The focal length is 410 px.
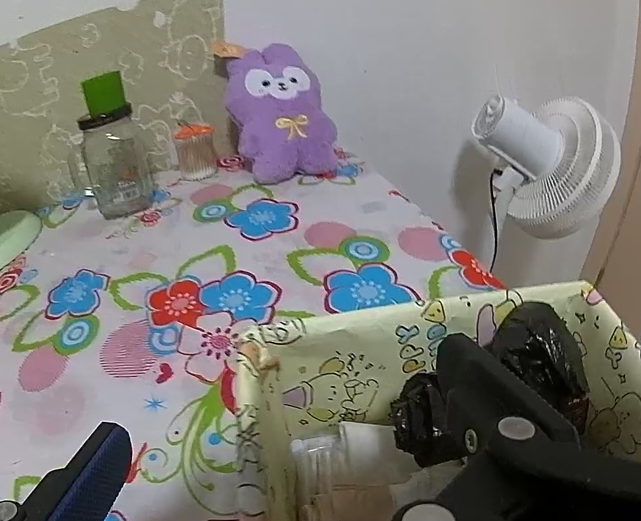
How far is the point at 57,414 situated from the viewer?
238 millimetres

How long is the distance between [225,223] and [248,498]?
14.53 inches

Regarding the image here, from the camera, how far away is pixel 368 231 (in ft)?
1.393

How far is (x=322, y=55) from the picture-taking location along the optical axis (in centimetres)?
60.2

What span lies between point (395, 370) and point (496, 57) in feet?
2.513

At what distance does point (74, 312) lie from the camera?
13.05 inches

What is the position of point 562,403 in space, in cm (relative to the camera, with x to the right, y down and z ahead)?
(10.8, 5.9, 14.8)

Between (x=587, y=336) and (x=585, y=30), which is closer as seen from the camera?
(x=587, y=336)

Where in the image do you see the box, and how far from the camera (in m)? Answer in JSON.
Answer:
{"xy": [253, 443], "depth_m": 0.126}

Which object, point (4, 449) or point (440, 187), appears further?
point (440, 187)

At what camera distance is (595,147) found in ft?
1.775

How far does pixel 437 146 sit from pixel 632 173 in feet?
2.141

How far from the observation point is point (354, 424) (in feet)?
0.607

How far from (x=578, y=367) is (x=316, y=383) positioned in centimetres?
12.6

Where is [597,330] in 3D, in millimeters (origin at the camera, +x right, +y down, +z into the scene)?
(150, 32, 180)

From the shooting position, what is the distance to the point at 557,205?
60.3cm

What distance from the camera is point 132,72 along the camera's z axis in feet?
1.679

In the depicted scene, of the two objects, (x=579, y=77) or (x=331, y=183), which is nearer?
(x=331, y=183)
